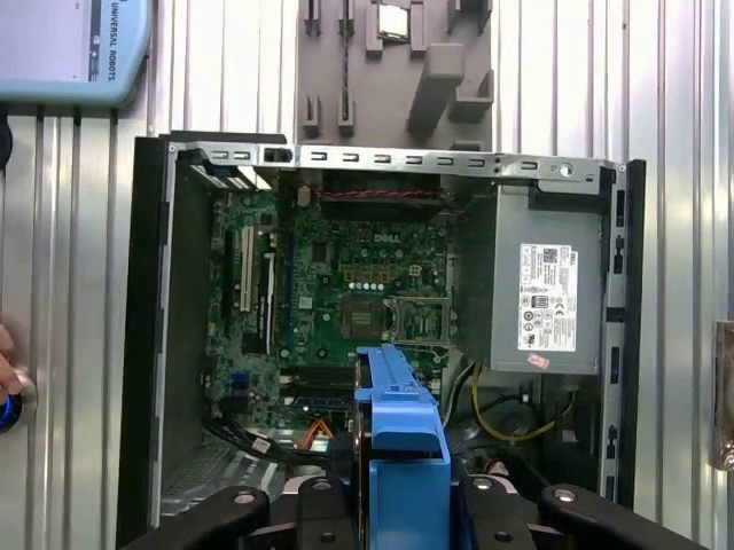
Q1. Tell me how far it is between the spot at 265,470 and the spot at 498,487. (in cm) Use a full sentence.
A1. Measured in 3D, the distance from the spot at 265,470 to the spot at 498,487 is 33.5 centimetres.

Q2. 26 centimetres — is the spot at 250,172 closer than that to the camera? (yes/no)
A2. No

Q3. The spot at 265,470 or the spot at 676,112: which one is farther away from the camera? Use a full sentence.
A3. When the spot at 265,470 and the spot at 676,112 are compared by camera distance, the farther is the spot at 676,112.

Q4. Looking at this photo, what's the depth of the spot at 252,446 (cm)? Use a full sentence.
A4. The camera sees the spot at 252,446 at a depth of 40.2 centimetres.

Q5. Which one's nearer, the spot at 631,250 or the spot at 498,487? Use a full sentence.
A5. Weighing the spot at 631,250 against the spot at 498,487 for camera distance, the nearer is the spot at 498,487.

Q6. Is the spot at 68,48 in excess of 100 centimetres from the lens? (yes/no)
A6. No

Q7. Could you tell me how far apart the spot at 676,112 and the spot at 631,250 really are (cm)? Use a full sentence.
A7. The distance separating the spot at 676,112 and the spot at 631,250 is roughly 28.9 centimetres.

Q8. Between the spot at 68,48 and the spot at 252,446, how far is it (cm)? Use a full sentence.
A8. Going straight from the spot at 252,446 to the spot at 68,48 covers 43.8 centimetres.

